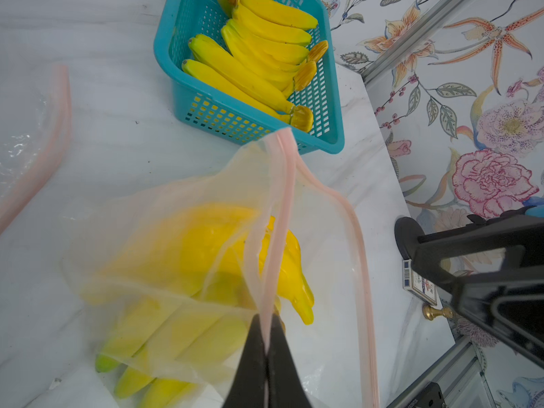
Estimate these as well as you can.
Q: How far is the spot at x=505, y=95 from where the picture was taken? Roughly is fine.
A: From the lens, the spot at x=505, y=95 is about 20 inches away.
Q: Given the spot at x=392, y=257 and the spot at x=452, y=167, return the one farther from the camera.
A: Of the two, the spot at x=392, y=257 and the spot at x=452, y=167, the farther is the spot at x=452, y=167.
Q: In this picture, how far from the camera is the spot at x=424, y=377? Roughly is fine.
A: From the viewpoint of this photo, the spot at x=424, y=377 is 17 inches away.
Q: Would you say the spot at x=204, y=69 sits under 20 inches away from the camera?
A: yes
